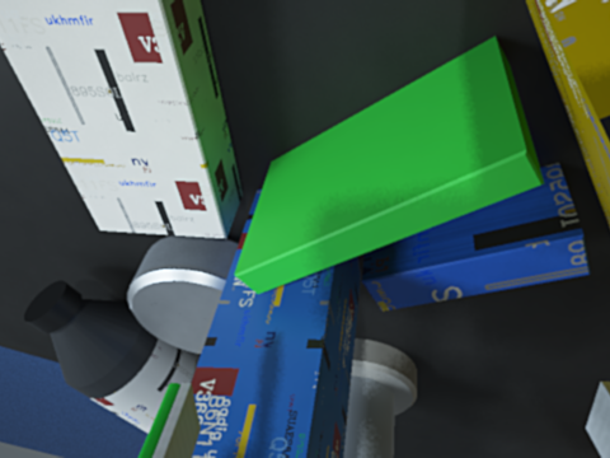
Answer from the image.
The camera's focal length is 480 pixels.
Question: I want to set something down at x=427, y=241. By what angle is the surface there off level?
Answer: 90 deg

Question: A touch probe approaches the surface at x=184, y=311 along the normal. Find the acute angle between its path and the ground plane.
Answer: 90 deg

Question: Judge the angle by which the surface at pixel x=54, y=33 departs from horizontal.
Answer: 0 deg

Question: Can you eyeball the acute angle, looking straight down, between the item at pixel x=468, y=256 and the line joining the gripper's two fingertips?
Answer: 25 deg

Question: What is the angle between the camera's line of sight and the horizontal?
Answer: 43 deg

